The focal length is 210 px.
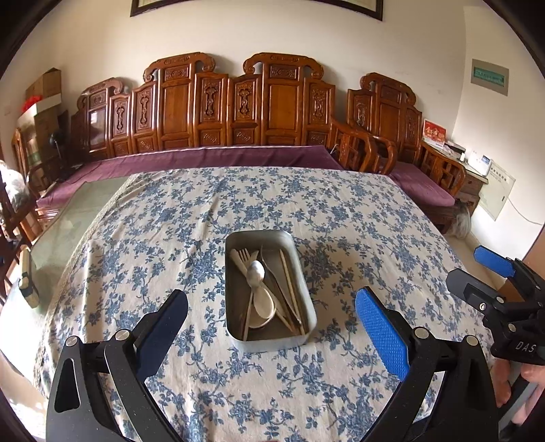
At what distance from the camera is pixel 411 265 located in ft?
1.36

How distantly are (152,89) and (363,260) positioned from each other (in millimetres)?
1555

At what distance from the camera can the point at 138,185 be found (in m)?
0.61

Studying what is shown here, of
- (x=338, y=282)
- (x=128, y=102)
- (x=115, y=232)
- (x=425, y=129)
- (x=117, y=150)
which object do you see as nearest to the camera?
(x=338, y=282)

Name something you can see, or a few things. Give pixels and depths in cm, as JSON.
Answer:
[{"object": "metal tray", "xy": [297, 269], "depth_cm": 35.5}]

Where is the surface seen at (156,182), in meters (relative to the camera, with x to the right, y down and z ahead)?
(-0.395, -0.168, 0.623)

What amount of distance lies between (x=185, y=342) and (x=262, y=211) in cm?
35.9

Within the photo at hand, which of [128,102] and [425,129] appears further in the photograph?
[425,129]

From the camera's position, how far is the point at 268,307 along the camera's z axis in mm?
300

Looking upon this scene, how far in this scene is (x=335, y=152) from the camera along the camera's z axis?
1192 millimetres

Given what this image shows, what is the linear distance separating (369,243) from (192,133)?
4.076 ft

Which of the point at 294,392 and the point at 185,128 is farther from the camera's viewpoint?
the point at 185,128

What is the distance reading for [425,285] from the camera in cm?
36.8

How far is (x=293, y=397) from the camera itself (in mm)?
218

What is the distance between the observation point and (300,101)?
1.16 m

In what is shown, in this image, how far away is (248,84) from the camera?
108.7 centimetres

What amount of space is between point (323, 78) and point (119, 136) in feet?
4.94

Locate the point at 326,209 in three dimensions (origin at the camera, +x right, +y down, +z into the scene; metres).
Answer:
(0.147, -0.060, 0.557)
